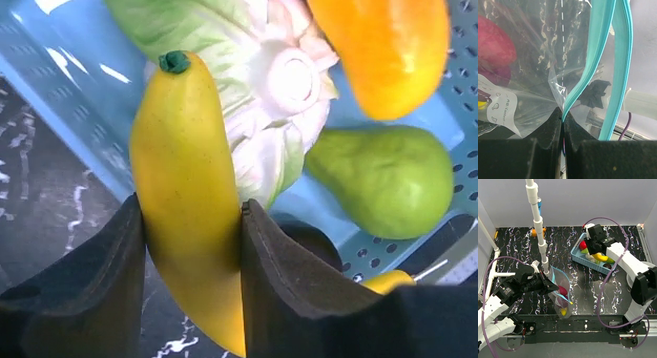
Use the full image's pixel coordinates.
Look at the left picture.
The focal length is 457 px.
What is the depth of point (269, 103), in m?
0.218
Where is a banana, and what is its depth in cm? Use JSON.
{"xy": [186, 154], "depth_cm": 11.0}
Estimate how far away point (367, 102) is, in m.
0.244
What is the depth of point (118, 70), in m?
0.288
